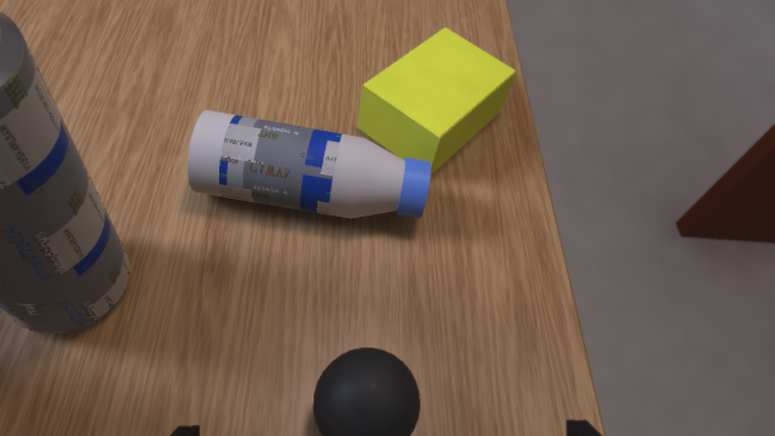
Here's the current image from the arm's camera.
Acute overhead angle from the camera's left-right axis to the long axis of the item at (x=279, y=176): 6 deg
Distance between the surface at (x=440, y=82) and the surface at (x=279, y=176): 11 cm
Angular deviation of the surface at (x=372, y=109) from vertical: 0 deg
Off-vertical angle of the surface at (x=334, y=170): 57 deg
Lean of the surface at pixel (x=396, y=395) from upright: 63 deg
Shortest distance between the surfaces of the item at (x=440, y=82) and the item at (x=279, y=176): 1 cm
